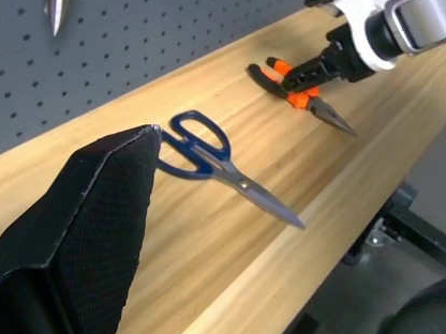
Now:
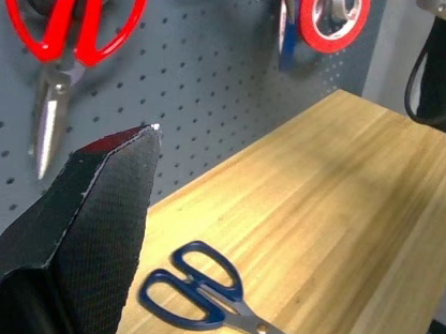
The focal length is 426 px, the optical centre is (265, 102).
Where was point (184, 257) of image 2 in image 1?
[182, 123]
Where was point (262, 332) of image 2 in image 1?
[244, 185]
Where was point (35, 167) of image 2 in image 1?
[50, 25]
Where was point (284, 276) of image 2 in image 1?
[268, 146]
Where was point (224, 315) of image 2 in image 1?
[212, 169]
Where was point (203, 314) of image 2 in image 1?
[195, 167]
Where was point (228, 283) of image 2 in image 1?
[219, 146]
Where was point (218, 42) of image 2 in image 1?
out of view
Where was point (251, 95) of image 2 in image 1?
out of view
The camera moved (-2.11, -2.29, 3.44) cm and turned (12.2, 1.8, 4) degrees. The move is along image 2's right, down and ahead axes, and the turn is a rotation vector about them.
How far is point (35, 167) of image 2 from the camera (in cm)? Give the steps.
Same point in image 1: (50, 25)
Lens distortion: small
With the camera's turn undone = (50, 25) rotated by (-12.2, -1.8, -4) degrees = (34, 132)
Shift in y = 132 - 167 = -35 px
Pixels from centre = 132 - 102 = 30 px
Depth = (focal length * move down - pixels from centre * move ahead) / shift = (426 * (-2.29) - 30 * 3.44) / (-35) = (-975.54 - 103.2) / (-35) = -1078.74 / (-35) = 30.8 cm
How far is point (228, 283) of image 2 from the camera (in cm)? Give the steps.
Same point in image 1: (219, 146)
Lens distortion: small
With the camera's turn undone = (219, 146) rotated by (-12.2, -1.8, -4) degrees = (209, 245)
Shift in y = 245 - 283 = -38 px
Pixels from centre = 245 - 102 = 143 px
Depth = (focal length * move down - pixels from centre * move ahead) / shift = (426 * (-2.29) - 143 * 3.44) / (-38) = (-975.54 - 491.92) / (-38) = -1467.46 / (-38) = 38.6 cm
